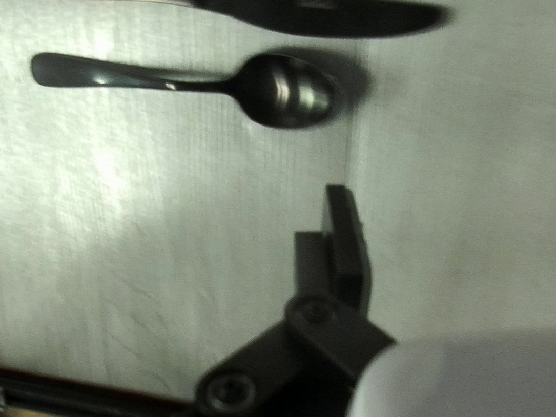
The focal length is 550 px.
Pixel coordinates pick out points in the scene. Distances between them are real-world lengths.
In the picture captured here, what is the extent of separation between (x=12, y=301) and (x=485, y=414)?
16.85 inches

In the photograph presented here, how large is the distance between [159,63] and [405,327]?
21.8cm

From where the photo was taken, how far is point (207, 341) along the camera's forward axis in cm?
39.3

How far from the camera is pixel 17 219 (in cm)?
39.2

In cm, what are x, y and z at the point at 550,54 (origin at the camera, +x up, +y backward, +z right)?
(7.2, -25.9, 12.8)

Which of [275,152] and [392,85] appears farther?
[275,152]

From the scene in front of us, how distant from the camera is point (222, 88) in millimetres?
303

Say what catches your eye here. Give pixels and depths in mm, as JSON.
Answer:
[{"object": "spoon", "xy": [285, 90], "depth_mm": 289}]

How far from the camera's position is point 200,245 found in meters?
0.36

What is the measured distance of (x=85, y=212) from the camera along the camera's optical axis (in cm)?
37.3

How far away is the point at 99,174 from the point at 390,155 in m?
0.18

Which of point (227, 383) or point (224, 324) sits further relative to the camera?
point (224, 324)

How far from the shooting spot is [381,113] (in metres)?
0.29

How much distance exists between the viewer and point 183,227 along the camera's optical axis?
1.172ft

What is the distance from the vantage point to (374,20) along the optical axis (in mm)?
271

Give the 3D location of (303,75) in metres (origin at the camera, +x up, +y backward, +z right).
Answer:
(0.068, -0.284, 0.013)

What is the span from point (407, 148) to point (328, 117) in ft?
0.15
